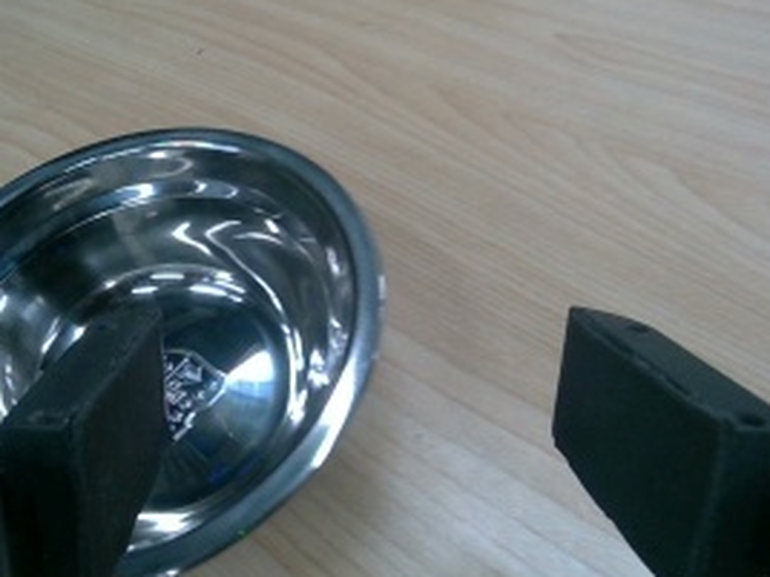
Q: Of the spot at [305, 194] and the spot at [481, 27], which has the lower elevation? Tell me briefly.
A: The one that's lower is the spot at [481, 27].
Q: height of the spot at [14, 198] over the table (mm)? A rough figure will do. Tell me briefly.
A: Measured up from the table, the spot at [14, 198] is at 45 mm.
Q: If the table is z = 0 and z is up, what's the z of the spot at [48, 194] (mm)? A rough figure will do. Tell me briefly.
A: Measured up from the table, the spot at [48, 194] is at 42 mm.
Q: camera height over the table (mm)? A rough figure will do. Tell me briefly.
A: The lens's height over the table is 161 mm.
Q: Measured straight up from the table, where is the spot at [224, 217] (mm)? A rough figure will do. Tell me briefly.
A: Measured up from the table, the spot at [224, 217] is at 28 mm.
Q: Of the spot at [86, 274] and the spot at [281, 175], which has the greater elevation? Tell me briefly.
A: The one that's higher is the spot at [281, 175].
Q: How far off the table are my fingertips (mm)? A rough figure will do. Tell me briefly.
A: The fingertips are 65 mm off the table.
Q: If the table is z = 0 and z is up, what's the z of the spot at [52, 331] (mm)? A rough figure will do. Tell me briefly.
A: The spot at [52, 331] is 17 mm above the table.
